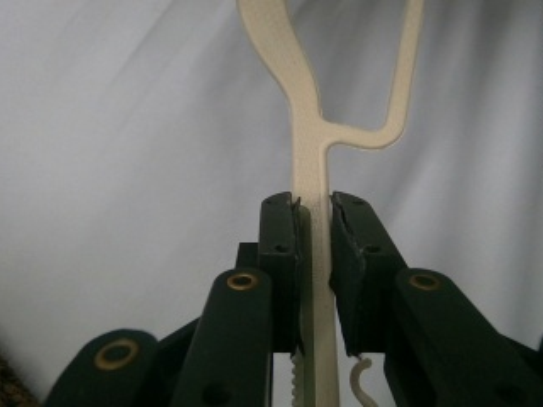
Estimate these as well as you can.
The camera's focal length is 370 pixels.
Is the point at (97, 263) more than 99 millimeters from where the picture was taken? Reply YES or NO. YES
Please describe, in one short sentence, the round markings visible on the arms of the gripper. The arms bear brass-coloured rings with dark centres.
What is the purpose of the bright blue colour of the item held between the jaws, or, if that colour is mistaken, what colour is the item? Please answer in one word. Beige
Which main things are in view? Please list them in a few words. Dark gripper, branched beige item, pale fabric-like backdrop
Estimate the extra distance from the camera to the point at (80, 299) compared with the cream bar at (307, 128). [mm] about 67 millimeters
